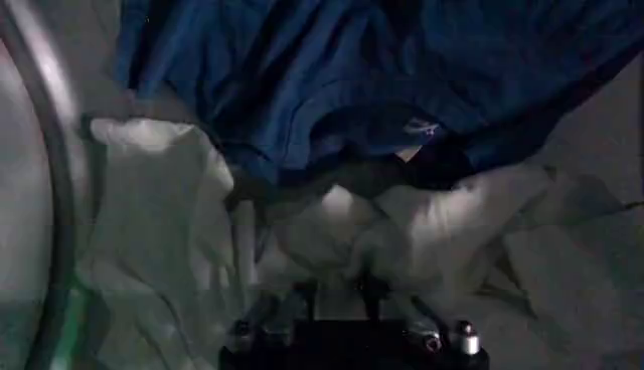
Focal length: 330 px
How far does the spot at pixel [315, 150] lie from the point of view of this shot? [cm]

It's about 16.4 cm away.

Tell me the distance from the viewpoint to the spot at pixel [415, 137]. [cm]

15.8 cm or so.

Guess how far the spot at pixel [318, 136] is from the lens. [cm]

Estimated at 16.3 cm.

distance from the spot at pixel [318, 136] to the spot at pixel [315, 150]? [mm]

Around 7 mm.

